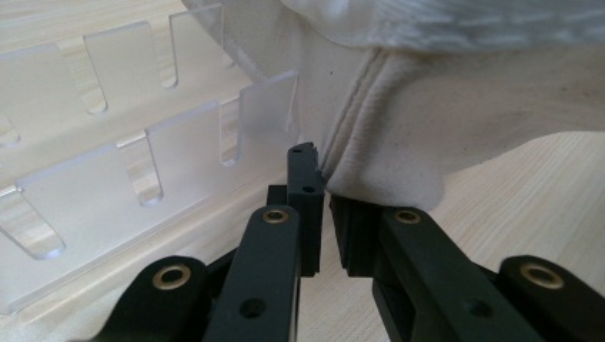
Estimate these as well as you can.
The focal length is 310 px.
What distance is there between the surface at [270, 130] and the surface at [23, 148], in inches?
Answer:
4.8
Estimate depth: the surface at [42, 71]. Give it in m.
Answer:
0.136
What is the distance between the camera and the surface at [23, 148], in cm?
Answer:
15.2
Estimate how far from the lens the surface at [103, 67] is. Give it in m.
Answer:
0.150
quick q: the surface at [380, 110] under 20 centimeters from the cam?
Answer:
Yes.
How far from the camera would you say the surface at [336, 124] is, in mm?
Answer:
85
